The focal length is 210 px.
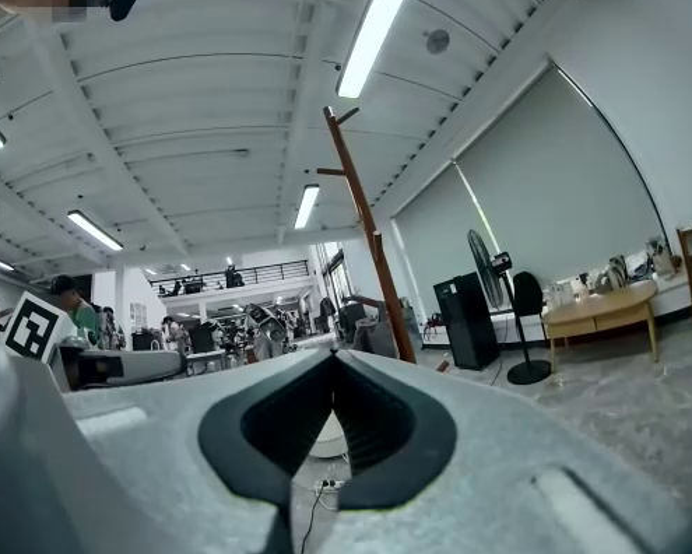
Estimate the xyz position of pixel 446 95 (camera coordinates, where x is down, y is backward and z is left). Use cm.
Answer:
(-202.0, -176.2, -118.4)

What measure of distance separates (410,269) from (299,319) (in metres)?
2.66

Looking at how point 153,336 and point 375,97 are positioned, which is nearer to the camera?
point 375,97

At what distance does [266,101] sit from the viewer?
1.43 m

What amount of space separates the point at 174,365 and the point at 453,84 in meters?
2.93

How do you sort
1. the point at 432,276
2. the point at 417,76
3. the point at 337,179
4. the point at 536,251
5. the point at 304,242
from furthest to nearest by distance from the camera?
the point at 304,242 > the point at 432,276 > the point at 337,179 > the point at 536,251 > the point at 417,76

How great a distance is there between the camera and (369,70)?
106.7 centimetres

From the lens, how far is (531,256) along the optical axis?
1958mm

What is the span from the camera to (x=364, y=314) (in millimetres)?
4782

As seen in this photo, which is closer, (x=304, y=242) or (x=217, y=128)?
(x=217, y=128)

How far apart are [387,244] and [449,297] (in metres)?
2.06

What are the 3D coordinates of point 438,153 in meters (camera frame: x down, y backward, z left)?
(-1.677, -2.487, -1.300)

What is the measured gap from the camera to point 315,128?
1.89 metres

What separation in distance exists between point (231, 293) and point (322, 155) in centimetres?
357.3

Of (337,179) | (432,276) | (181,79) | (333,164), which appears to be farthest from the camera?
(432,276)

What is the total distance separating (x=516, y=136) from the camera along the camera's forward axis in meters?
1.68

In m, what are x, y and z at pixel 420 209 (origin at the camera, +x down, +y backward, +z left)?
(-1.137, -3.380, -1.277)

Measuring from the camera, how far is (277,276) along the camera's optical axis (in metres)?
4.57

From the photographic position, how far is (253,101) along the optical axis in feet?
4.55

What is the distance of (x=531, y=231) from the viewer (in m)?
1.89

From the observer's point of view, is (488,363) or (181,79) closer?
(181,79)

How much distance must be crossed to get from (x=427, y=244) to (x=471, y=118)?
201.6 centimetres

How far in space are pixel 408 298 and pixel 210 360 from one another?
12.691 feet
